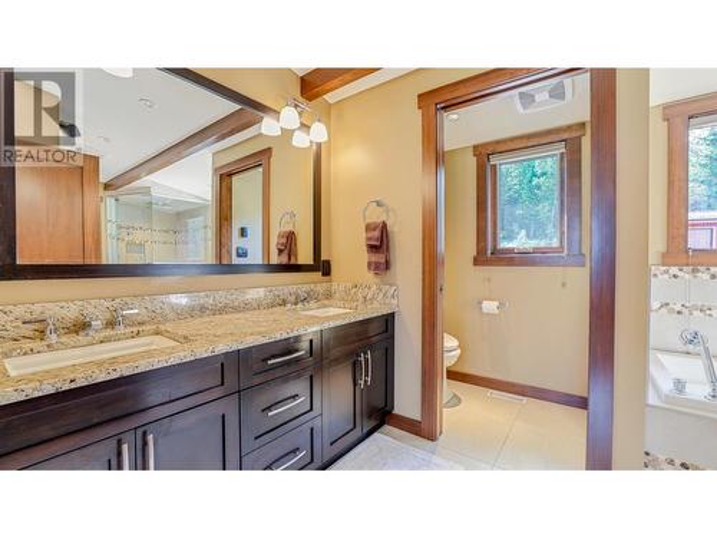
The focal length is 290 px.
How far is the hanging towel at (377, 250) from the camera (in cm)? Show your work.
Edges: (376, 220), (379, 274)
Physical size ≈ 36.0 cm
Apparent size = sqrt((379 - 376)^2 + (274 - 220)^2) = 54 px
Distance = focal length * physical size / apparent size = 290 * 36.0 / 54 = 193.3 cm
